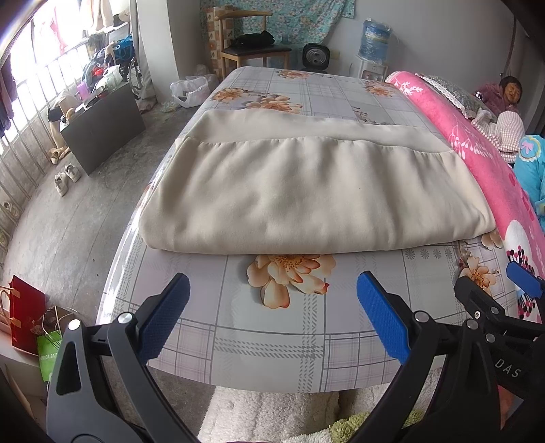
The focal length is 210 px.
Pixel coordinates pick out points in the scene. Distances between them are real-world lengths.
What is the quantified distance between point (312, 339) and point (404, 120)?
0.504 metres

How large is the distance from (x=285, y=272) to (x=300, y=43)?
1991 mm

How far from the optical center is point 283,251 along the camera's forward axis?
203mm

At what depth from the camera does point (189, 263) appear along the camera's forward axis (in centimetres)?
20.5

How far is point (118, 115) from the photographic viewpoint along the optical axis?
0.955 metres

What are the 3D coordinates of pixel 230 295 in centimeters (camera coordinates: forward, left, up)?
(18.8, 4.1, -7.5)

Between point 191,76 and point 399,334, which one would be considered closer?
point 399,334

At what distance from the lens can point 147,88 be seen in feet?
4.232

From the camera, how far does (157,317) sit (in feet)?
0.235

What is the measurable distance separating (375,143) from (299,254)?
0.693ft

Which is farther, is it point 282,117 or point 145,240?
point 282,117

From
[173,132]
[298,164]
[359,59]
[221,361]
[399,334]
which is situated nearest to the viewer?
[399,334]

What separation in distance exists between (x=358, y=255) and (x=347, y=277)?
2.9 centimetres

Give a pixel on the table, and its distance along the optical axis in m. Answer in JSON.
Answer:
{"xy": [273, 344], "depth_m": 0.162}

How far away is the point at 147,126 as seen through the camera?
1.229m

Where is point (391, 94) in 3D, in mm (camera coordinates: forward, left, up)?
(491, -363, 380)

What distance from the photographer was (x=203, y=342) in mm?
160

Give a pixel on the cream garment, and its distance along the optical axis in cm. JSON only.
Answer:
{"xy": [307, 198], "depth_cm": 21.9}

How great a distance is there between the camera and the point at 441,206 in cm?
21.5
